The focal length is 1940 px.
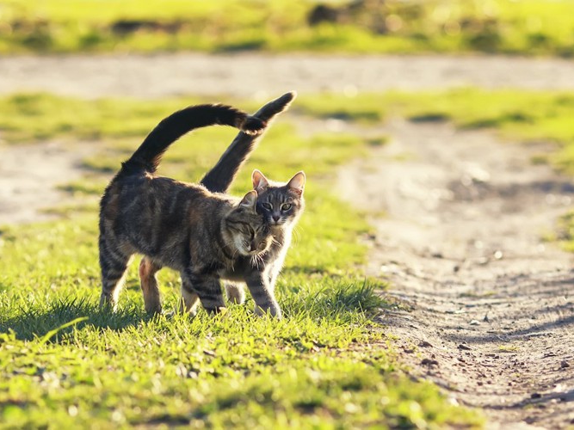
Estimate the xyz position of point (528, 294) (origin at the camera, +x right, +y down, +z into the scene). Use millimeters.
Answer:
(2201, 724, 17623)

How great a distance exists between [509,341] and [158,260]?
8.83ft

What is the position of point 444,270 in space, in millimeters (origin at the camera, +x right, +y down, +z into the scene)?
(1649, 581, 20279)

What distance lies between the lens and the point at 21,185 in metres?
29.7

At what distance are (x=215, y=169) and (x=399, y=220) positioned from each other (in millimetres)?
9706

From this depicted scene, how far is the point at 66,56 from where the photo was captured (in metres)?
63.4

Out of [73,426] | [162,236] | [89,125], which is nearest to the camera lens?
[73,426]

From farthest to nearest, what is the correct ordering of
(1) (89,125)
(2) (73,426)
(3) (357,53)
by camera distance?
1. (3) (357,53)
2. (1) (89,125)
3. (2) (73,426)

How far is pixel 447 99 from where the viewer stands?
46839 mm

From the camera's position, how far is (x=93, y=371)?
1097 cm

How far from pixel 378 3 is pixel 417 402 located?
228 ft

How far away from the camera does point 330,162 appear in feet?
108

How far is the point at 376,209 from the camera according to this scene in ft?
87.8

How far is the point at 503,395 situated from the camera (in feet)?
38.4

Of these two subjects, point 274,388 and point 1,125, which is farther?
point 1,125

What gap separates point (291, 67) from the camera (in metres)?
57.9

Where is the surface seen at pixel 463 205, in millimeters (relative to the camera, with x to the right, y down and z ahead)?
(2596, -133, 28497)

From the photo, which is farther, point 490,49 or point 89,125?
point 490,49

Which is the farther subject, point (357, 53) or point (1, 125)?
point (357, 53)

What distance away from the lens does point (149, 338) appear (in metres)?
12.4

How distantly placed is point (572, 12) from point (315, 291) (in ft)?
212

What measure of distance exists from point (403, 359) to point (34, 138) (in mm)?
25967

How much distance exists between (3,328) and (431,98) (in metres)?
34.6
